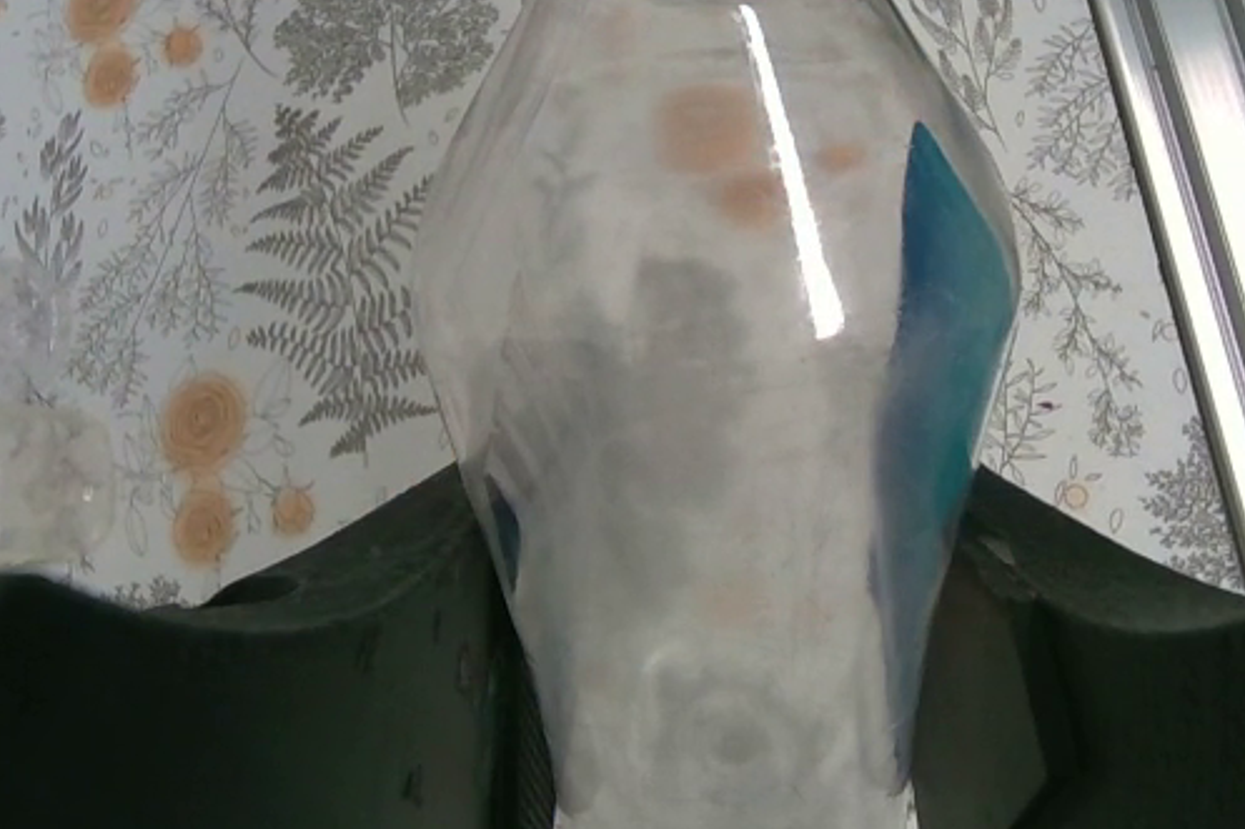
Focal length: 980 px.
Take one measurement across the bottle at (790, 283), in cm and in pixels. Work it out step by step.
Physical size ~ 5.3 cm
Edges: (417, 283), (1018, 283)
Apparent size = 1018 - 417 = 601 px
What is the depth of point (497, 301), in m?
0.080
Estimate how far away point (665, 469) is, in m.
0.078
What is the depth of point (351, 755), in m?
0.061
